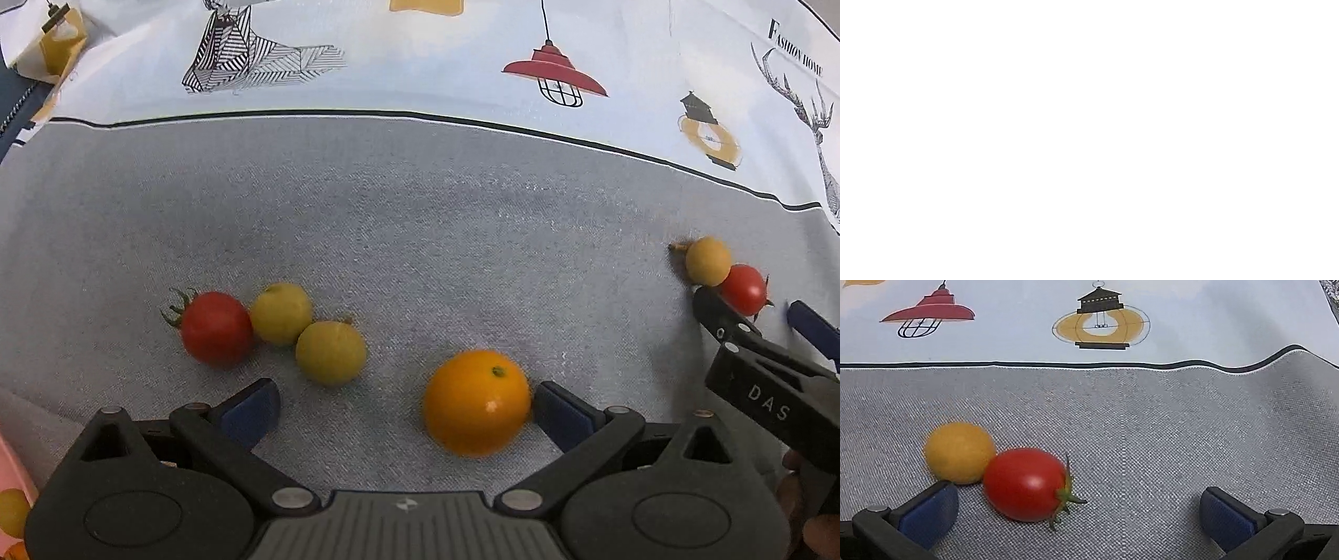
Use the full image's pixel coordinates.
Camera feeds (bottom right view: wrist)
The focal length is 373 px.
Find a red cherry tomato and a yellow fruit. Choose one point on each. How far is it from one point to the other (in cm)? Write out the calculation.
Red cherry tomato: pixel (1028, 485), depth ≈ 13.1 cm
Yellow fruit: pixel (959, 451), depth ≈ 14.1 cm
Offset across the image ≈ 3.1 cm
Depth offset = 14.1 − 13.1 = 1.0 cm
Distance = √(offset across the image² + depth offset²) = √(3.1² + 1.0²) = 3.3 cm
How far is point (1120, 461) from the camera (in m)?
0.16
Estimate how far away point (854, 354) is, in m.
0.23
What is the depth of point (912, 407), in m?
0.19
